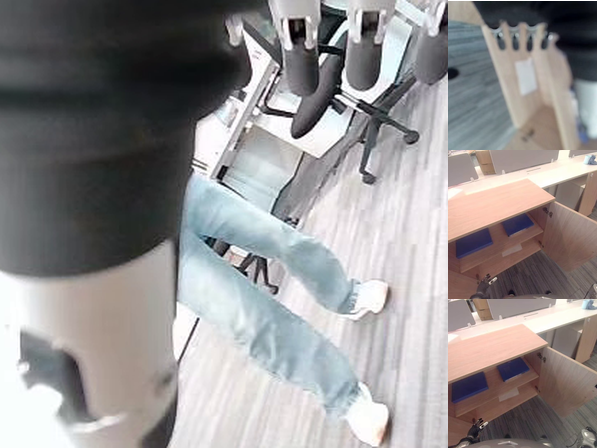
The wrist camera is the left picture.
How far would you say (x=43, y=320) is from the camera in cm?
8.4

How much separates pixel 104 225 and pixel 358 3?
0.410 ft

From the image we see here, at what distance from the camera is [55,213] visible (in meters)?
0.07

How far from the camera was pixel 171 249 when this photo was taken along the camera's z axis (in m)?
0.09

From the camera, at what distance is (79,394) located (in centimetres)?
9.2

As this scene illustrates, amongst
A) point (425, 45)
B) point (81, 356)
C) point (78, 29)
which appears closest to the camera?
point (78, 29)

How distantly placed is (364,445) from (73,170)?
1584 mm

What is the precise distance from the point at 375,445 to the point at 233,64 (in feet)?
5.01

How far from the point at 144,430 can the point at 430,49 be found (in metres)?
0.15

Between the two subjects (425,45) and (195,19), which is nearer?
(195,19)

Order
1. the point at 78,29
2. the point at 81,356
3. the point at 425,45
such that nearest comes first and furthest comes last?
the point at 78,29, the point at 81,356, the point at 425,45

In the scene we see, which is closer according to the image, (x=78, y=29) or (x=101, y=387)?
(x=78, y=29)

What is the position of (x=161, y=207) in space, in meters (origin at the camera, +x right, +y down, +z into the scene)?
(-0.010, -0.003, 0.080)

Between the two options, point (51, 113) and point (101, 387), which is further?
point (101, 387)

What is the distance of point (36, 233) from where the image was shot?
0.242 ft

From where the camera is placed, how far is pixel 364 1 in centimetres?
14.7

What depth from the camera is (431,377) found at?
129.3 centimetres

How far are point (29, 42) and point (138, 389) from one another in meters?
0.07

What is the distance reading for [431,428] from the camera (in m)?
1.19

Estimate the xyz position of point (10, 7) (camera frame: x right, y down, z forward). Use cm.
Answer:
(-2.4, -2.5, 5.5)

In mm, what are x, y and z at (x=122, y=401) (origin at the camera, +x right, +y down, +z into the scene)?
(-20, 35, 96)

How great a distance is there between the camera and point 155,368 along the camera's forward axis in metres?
0.10
